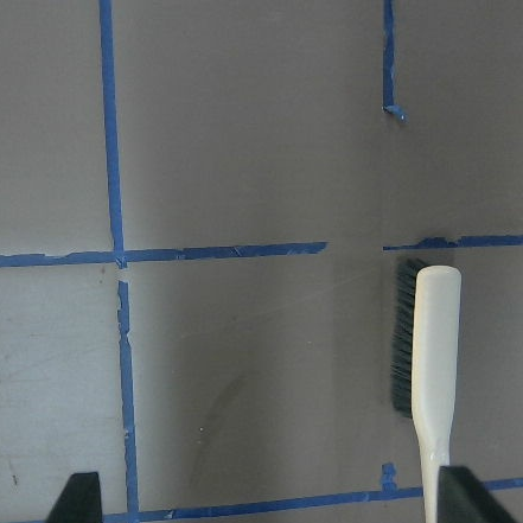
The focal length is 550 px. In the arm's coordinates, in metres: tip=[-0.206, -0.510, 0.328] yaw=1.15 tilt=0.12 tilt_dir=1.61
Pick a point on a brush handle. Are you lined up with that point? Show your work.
Brush handle: pixel (439, 284)
Going straight down, the gripper lands at: (198, 329)
Offset right in the image ≈ 0.199 m
Offset up in the image ≈ 0.038 m
Image right, in the arm's axes = (cos(yaw), sin(yaw)) = (cos(1.15), sin(1.15)) = (0.408, 0.913)
Image up, in the arm's axes = (-sin(yaw), cos(yaw)) = (-0.913, 0.408)
Move = offset right × image right + offset up × image up = 0.199 × (0.408, 0.913) + 0.038 × (-0.913, 0.408) = (0.046, 0.197) m
Target = tip + move = (-0.206, -0.510) + (0.046, 0.197) = (-0.160, -0.313) m
Distance to move = √(0.046² + 0.197²) = 0.202 m
Lined up (within 0.02 m)? 0.202 ≥ 0.02, so no
